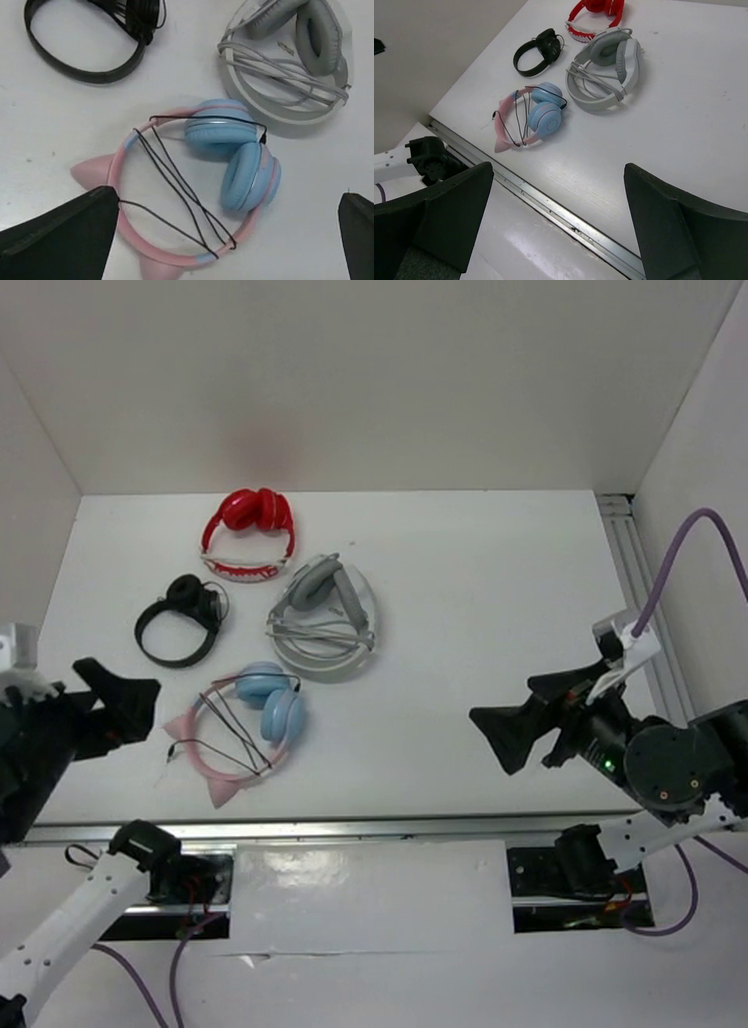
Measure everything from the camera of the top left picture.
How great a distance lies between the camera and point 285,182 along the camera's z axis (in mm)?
542

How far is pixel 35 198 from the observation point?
1.511ft

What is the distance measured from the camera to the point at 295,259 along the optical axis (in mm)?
507

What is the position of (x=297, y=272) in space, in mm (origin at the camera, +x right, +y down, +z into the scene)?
(140, 168, 502)

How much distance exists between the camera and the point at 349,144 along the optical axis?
592mm

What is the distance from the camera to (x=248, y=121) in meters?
0.483

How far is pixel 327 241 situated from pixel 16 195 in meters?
0.382

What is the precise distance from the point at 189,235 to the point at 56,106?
0.710 feet

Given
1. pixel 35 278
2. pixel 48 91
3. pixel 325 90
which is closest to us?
pixel 35 278

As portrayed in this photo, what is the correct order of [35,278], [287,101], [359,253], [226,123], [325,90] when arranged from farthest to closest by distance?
[287,101]
[325,90]
[226,123]
[359,253]
[35,278]

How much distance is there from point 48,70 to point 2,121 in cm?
8.1

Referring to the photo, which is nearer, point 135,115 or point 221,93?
point 135,115

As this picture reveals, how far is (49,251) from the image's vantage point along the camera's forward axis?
0.342 ft

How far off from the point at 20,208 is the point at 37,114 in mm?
110

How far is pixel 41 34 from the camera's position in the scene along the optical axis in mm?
530

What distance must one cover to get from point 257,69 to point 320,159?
0.518 ft

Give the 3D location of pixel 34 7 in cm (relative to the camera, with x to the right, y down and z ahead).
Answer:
(-18.3, -16.1, 53.1)

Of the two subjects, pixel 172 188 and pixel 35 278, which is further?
pixel 172 188

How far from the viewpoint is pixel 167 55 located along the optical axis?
1.857ft

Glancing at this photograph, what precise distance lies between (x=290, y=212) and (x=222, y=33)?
275 mm

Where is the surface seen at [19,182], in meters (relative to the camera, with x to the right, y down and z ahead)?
(-0.177, 0.046, 0.462)

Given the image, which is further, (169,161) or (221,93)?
(221,93)

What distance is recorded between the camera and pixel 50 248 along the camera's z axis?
105 mm
